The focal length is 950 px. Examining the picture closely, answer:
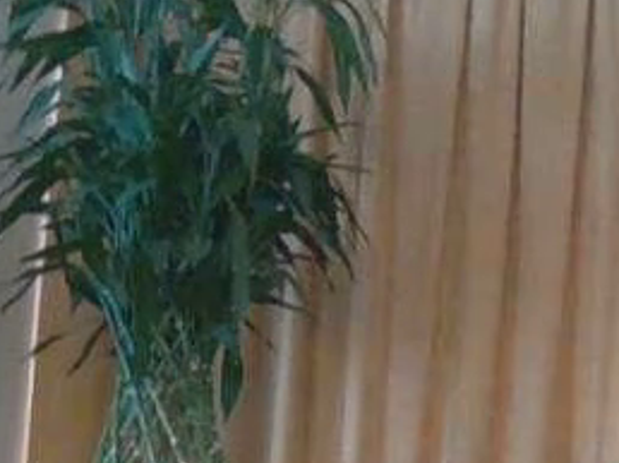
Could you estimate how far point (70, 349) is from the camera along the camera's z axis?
9.007ft

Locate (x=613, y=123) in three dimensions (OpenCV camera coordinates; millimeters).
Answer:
(780, -284, 2398)

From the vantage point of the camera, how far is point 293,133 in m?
2.047

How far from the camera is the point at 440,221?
251.4cm

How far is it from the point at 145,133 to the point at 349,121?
85.0 cm

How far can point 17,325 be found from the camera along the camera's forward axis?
277.0 centimetres

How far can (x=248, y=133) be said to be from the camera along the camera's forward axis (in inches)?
70.74

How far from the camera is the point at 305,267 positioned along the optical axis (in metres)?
2.600

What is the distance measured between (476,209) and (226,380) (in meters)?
0.838

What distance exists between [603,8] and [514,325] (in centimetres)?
86.2

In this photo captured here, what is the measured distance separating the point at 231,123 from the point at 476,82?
0.954 metres

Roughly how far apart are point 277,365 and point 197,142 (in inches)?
33.45

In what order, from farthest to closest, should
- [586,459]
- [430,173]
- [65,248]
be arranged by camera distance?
[430,173], [586,459], [65,248]

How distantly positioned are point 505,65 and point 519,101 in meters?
0.107

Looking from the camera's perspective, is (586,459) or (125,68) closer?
(125,68)

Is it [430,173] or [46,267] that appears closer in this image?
[46,267]

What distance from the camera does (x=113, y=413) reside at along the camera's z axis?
74.98 inches

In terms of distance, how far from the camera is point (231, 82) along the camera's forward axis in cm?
212.5

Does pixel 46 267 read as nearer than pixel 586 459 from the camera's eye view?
Yes

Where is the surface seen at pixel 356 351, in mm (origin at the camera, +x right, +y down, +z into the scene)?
(126, 319, 2526)

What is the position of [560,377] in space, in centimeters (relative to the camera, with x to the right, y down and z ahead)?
(63.5, 36.8, 232.7)

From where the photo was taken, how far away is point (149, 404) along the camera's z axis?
191.6cm

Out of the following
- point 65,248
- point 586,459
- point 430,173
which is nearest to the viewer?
point 65,248
